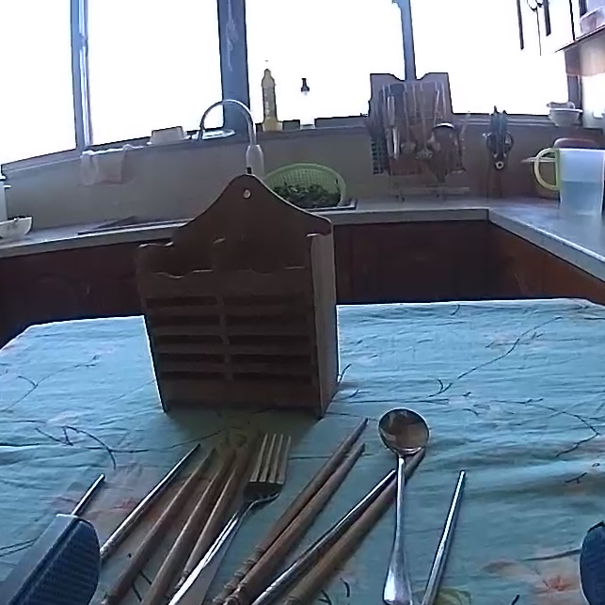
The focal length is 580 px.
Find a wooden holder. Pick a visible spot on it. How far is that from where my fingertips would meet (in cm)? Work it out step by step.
Where the fingertips would meet: pixel (339, 511), depth: about 12.9 cm
Wooden holder: pixel (237, 299), depth: about 41.1 cm
Forward = object depth - fingertip depth = 41.1 - 12.9 = 28.2 cm
Right of the fingertips: about -7.1 cm
Down from the fingertips: about -7.4 cm
Distance = sqrt(forward^2 + right^2 + down^2) = sqrt(28.2^2 + (-7.1)^2 + (-7.4)^2) = 30.0 cm
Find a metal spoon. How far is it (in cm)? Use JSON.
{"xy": [405, 431], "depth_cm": 37.1}
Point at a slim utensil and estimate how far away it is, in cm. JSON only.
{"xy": [436, 576], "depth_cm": 25.0}
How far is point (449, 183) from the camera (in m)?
1.83
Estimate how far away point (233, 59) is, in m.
1.93
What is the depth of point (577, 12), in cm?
125.3
